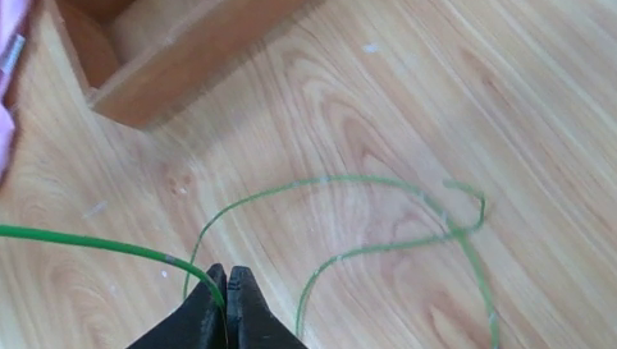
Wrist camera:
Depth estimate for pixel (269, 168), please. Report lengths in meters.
0.312 m
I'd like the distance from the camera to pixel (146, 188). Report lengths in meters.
0.340 m
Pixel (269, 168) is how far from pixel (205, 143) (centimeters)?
4.7 cm
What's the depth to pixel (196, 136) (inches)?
13.1 in
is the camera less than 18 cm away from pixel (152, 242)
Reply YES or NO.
NO
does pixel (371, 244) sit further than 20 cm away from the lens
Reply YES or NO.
YES
